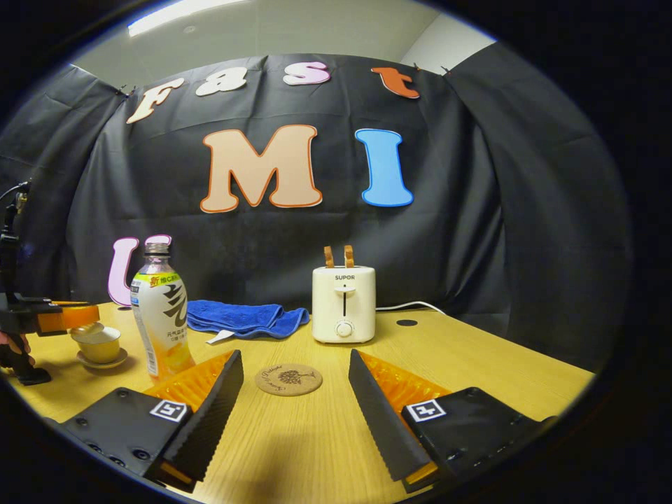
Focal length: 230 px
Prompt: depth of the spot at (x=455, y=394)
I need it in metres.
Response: About 0.072 m.

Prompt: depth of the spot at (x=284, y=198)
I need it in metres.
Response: About 0.709 m.

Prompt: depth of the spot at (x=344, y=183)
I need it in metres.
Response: About 0.735 m.

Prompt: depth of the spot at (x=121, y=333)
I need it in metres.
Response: About 0.336 m.

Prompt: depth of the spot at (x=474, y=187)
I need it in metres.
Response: About 0.713 m.

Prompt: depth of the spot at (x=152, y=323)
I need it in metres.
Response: About 0.167 m.

